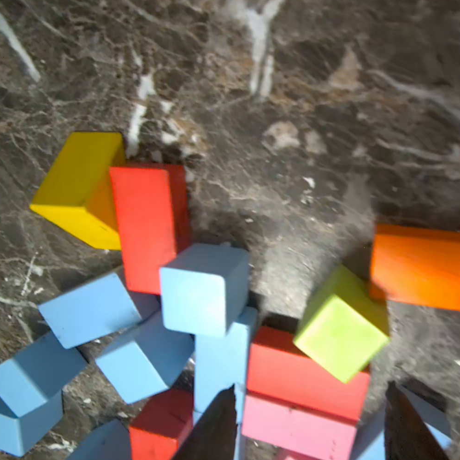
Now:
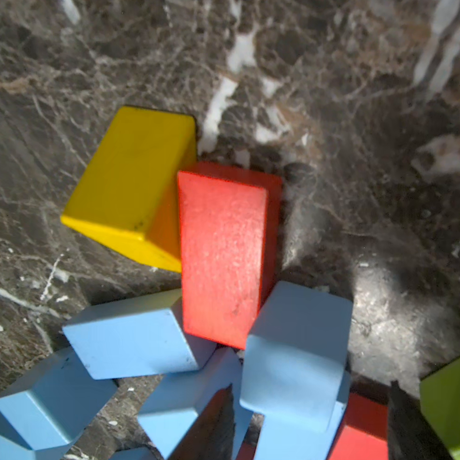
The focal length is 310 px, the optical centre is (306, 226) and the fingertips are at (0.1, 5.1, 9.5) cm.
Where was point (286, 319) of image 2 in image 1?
[193, 259]
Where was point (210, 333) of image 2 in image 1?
[146, 286]
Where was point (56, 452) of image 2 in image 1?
[38, 419]
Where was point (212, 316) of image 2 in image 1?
[145, 271]
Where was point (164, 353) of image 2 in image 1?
[114, 310]
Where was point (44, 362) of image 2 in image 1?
[25, 343]
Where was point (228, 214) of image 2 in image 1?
[146, 191]
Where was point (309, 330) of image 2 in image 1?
[206, 263]
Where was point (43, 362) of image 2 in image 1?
[24, 344]
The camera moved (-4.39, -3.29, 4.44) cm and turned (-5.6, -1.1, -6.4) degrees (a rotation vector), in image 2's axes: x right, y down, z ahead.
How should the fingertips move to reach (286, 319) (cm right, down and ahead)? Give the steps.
In image 1: (193, 259)
Lens distortion: small
Corrected for the turn = (193, 259) rotated by (5.6, 1.1, 6.4) degrees = (199, 216)
Shift in y = 216 - 319 = -103 px
Pixels from centre = 216 - 226 = -10 px
Depth = (focal length * move down - pixels from centre * move ahead) / shift = (310 * (-3.29) - (-10) * 4.44) / (-103) = (-1019.9 - (-44.4)) / (-103) = -975.5 / (-103) = 9.5 cm
Right of the camera ~ -0.6 cm
Down from the camera ~ 2.6 cm
Offset = (right, down, depth) - fingertips = (-0.6, 2.6, 9.5) - (0.1, 5.1, 9.5) = (-0.7, -2.5, 0.0) cm
Between the fingers? no
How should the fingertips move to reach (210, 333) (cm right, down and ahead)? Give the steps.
In image 1: (146, 286)
Lens distortion: small
Corrected for the turn = (146, 286) rotated by (5.6, 1.1, 6.4) degrees = (151, 237)
Shift in y = 237 - 333 = -96 px
Pixels from centre = 237 - 226 = 11 px
Depth = (focal length * move down - pixels from centre * move ahead) / shift = (310 * (-3.29) - 11 * 4.44) / (-96) = (-1019.9 - 48.84) / (-96) = -1068.74 / (-96) = 11.1 cm
Right of the camera ~ -3.4 cm
Down from the camera ~ 3.6 cm
Offset = (right, down, depth) - fingertips = (-3.4, 3.6, 11.1) - (0.1, 5.1, 9.5) = (-3.5, -1.5, 1.6) cm
Between the fingers? no
